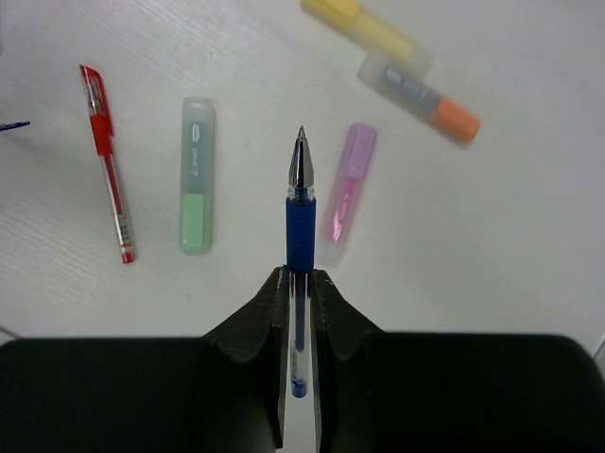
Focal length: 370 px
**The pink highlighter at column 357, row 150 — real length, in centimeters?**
Roughly 11.9 cm.

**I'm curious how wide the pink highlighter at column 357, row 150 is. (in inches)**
Approximately 0.9 in.

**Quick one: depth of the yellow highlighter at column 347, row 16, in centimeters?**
Around 28.7 cm.

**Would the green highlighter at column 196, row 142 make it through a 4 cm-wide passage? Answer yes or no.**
yes

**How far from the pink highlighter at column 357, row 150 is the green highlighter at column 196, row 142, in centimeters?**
Best guess: 12.6 cm.

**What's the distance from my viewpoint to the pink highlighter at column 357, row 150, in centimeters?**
The camera is 29.9 cm from the pink highlighter at column 357, row 150.

